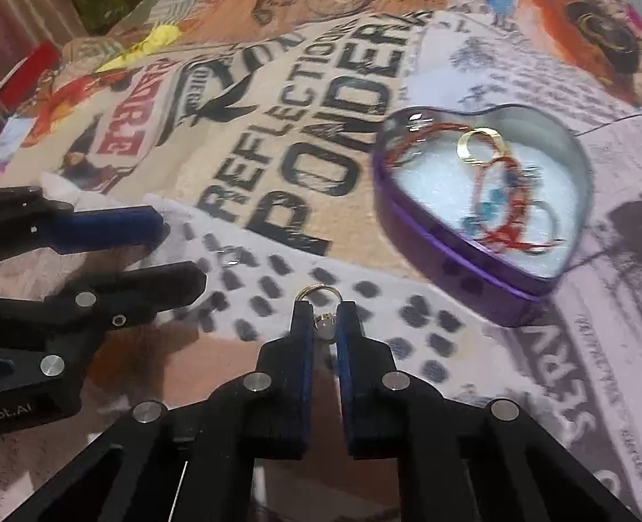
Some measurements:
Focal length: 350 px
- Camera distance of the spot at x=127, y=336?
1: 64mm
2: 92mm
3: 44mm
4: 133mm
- 4
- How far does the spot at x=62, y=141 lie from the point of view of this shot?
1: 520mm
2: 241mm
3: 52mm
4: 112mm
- 2
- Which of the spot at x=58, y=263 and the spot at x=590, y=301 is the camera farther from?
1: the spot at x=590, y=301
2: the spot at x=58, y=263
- 2
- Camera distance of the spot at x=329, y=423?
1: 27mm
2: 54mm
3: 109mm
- 3
